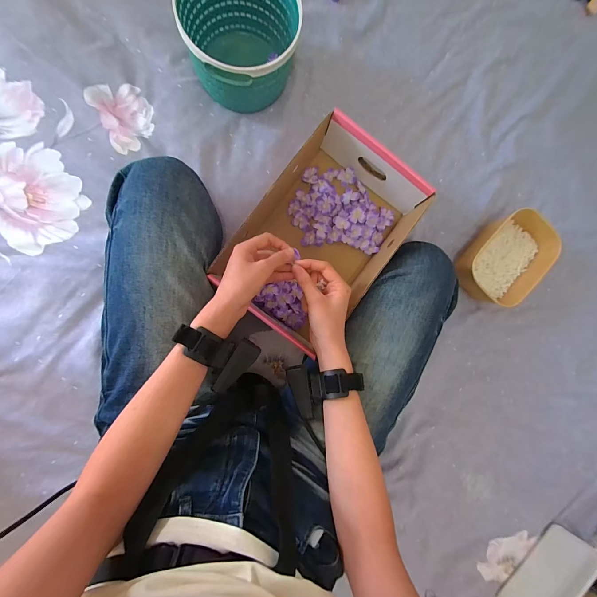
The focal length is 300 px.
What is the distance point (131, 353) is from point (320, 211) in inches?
14.50

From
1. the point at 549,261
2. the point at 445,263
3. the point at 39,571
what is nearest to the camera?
the point at 39,571

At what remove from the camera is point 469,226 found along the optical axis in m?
0.58

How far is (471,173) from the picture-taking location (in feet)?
1.91

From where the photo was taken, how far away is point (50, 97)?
0.48 metres

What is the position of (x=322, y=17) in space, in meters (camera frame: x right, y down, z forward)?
(0.043, -0.497, 0.534)

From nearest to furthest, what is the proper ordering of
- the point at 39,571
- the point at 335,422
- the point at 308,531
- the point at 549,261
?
the point at 39,571 < the point at 308,531 < the point at 335,422 < the point at 549,261

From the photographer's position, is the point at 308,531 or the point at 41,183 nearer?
the point at 308,531

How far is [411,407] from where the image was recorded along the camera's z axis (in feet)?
1.81

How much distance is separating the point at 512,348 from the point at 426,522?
367 millimetres

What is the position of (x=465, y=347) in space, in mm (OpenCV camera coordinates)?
(319, 95, 578)

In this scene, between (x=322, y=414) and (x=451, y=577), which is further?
(x=451, y=577)

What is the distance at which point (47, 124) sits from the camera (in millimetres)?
484

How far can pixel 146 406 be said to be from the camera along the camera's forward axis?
303 mm

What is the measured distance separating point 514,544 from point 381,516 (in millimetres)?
473

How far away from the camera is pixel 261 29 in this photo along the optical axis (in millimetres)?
506

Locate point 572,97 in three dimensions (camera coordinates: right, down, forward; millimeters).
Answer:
(529, -388, 584)

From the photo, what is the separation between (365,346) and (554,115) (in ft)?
1.98

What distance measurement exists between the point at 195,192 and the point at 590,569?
96.5cm

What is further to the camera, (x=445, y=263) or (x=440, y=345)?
(x=440, y=345)

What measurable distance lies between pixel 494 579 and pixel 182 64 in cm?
110.2

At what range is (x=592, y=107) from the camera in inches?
23.10

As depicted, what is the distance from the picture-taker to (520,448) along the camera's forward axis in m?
0.60
